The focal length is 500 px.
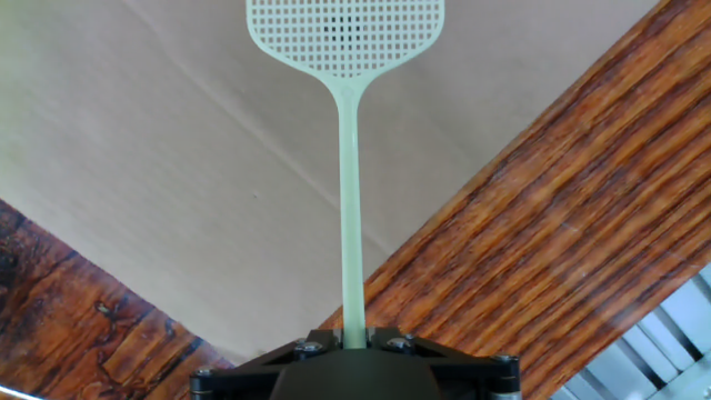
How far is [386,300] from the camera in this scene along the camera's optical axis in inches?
14.97

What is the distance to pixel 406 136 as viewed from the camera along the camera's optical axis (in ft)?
1.10

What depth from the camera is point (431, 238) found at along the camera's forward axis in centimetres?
36.6

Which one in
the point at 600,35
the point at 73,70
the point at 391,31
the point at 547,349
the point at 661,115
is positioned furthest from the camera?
the point at 547,349

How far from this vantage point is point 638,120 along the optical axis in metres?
0.35

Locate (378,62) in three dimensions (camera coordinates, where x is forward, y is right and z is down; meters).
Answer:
(0.175, 0.006, -0.050)

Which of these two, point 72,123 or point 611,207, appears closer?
point 72,123

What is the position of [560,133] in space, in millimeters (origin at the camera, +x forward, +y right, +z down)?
(347, 138, -50)

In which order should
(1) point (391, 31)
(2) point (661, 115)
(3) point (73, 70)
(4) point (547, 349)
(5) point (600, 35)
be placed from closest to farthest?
(1) point (391, 31)
(3) point (73, 70)
(5) point (600, 35)
(2) point (661, 115)
(4) point (547, 349)

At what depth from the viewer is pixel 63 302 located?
1.167 feet

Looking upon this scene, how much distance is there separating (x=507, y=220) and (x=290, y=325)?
17.7cm

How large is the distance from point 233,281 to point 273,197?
0.228 feet

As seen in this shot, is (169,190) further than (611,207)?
No

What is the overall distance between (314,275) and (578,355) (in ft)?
0.76

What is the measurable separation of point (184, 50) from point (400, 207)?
0.17m

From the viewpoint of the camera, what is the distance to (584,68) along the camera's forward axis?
32.9 centimetres

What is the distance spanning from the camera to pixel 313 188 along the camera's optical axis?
1.117 ft

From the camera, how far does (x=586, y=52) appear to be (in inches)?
12.84

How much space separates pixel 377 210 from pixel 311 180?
0.05m

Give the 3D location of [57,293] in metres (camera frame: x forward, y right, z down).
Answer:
(0.353, -0.212, 0.061)

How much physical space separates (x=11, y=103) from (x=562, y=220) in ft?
1.23

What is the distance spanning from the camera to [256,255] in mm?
352
